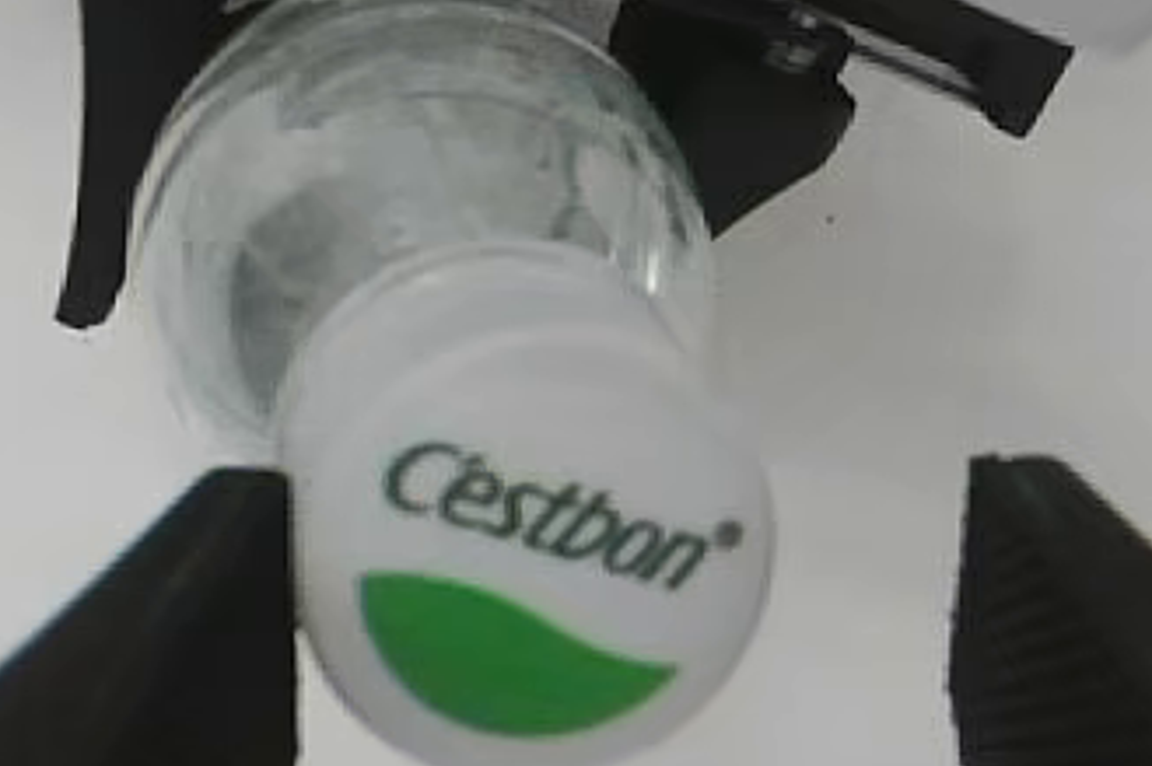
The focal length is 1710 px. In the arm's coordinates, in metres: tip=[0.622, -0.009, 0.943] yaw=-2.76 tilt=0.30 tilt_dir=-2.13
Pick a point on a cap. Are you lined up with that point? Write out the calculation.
Cap: pixel (523, 505)
Going straight down, the gripper lands at: (640, 592)
Error right in the image: about -0.012 m
Error up in the image: about 0.016 m
Image right, in the arm's axes = (cos(yaw), sin(yaw)) = (cos(-2.76), sin(-2.76)) = (-0.928, -0.372)
Image up, in the arm's axes = (-sin(yaw), cos(yaw)) = (0.372, -0.928)
Move = error right * image right + error up * image up = -0.012 * (-0.928, -0.372) + 0.016 * (0.372, -0.928) = (0.017, -0.010) m
Target = tip + move = (0.622, -0.009) + (0.017, -0.010) = (0.639, -0.019) m
Distance to move = sqrt(0.017^2 + (-0.010)^2) = 0.01972 m
Lined up (within 0.02 m)? 0.01972 < 0.02, so yes
